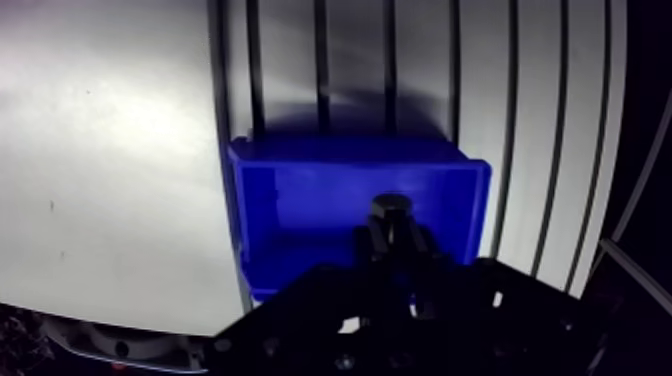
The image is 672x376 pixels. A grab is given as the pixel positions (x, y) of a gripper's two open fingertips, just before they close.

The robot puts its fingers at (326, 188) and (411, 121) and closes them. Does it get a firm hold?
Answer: Yes

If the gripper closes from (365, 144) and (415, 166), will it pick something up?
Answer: No

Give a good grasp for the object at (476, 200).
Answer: [[357, 178], [380, 132]]

